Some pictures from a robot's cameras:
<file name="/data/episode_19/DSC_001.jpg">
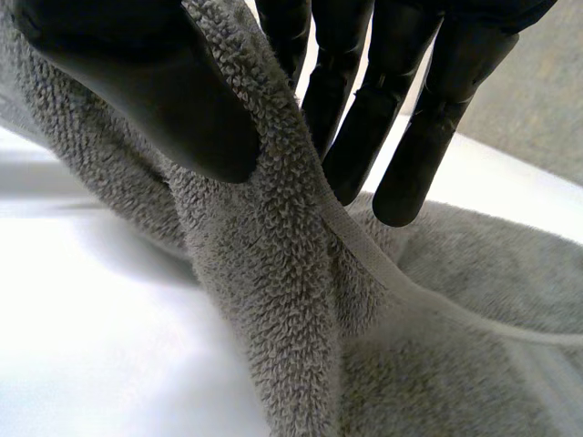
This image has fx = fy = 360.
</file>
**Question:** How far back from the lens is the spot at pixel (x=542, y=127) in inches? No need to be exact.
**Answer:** 23 inches

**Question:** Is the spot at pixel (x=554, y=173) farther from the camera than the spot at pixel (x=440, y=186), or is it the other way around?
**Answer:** the spot at pixel (x=554, y=173)

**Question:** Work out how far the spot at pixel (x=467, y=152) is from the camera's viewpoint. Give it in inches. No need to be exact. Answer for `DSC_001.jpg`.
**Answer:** 25 inches

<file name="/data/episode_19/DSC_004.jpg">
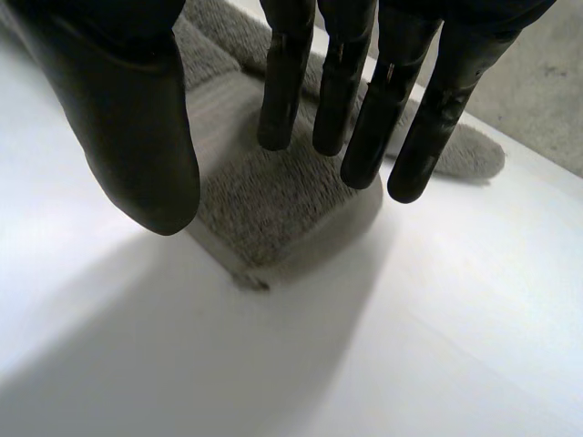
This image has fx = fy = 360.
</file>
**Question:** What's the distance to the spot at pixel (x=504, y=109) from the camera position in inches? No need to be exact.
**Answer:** 23 inches

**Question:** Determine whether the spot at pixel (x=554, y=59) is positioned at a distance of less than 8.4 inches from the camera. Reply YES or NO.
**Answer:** NO

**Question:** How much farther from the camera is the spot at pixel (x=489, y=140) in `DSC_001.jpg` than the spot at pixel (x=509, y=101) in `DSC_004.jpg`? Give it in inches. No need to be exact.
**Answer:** 4 inches

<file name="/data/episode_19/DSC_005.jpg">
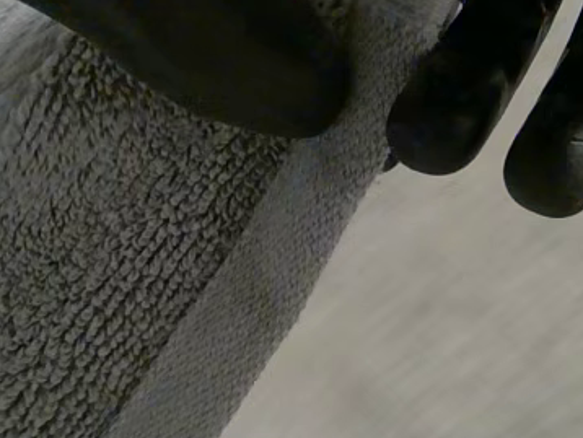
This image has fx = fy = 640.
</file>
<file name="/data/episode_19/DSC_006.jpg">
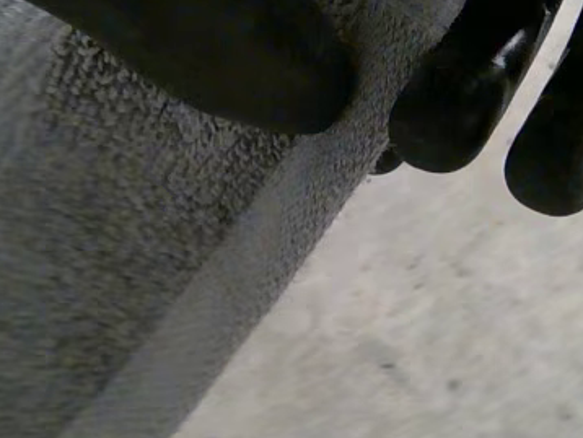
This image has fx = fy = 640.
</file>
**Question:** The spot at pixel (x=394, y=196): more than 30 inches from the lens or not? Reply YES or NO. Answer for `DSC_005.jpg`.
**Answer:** NO

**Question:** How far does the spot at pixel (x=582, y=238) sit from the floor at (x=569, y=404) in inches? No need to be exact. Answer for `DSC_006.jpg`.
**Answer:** 7 inches

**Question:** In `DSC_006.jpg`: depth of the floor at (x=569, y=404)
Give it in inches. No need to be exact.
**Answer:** 23 inches

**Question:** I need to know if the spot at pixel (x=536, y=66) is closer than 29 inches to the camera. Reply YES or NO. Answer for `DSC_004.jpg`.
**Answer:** YES

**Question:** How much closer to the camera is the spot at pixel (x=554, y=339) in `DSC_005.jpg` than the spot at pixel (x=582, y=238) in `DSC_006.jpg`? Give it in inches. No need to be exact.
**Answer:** 4 inches

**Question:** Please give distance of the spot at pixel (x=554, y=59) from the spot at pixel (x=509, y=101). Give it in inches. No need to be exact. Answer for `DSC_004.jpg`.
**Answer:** 3 inches

